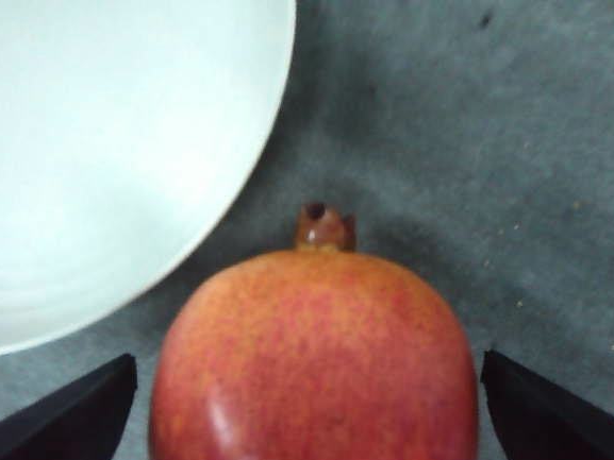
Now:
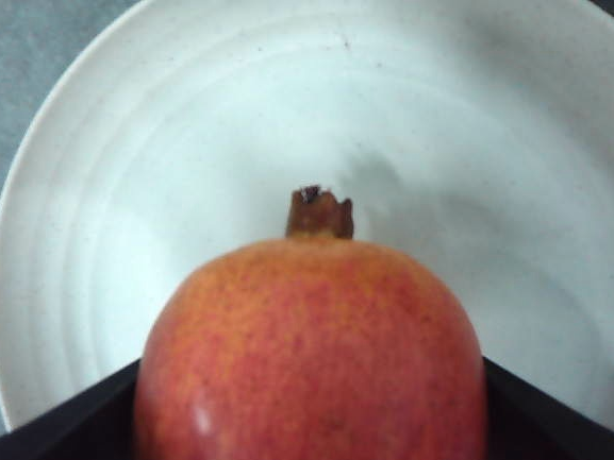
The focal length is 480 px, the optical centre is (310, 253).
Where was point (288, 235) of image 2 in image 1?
moved
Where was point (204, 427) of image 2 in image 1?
moved
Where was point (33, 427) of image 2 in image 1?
on the gripper
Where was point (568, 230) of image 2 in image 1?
out of view
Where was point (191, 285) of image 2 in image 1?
moved
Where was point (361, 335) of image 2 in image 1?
moved
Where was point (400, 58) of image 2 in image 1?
out of view
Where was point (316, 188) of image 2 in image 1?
moved
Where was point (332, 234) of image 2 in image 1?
moved
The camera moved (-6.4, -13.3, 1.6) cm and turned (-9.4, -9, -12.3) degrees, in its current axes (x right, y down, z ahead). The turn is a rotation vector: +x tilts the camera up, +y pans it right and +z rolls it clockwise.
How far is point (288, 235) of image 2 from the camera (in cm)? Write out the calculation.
Same point in image 1: it moved, so can't triangulate
Depth by eye ≈ 10.7 cm
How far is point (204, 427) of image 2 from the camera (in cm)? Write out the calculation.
Same point in image 1: it moved, so can't triangulate
Depth by eye ≈ 7.6 cm
